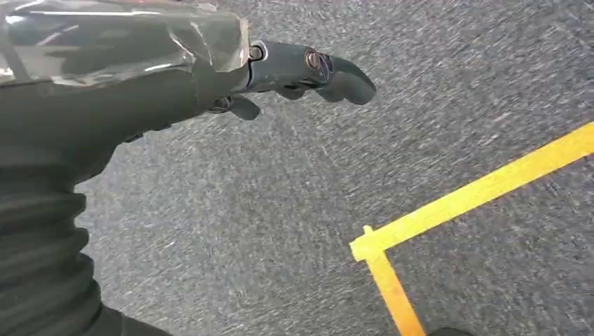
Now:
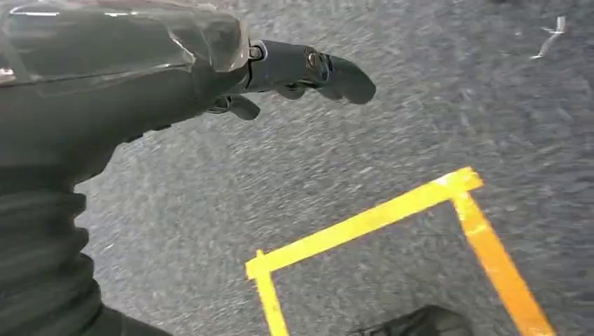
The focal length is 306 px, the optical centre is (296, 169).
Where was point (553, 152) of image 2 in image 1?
out of view
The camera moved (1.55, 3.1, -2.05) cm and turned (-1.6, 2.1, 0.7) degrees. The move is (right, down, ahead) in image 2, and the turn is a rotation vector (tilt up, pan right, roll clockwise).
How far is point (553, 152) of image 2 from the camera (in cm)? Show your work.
In image 1: out of view, so can't triangulate
Depth by eye: about 34.9 cm
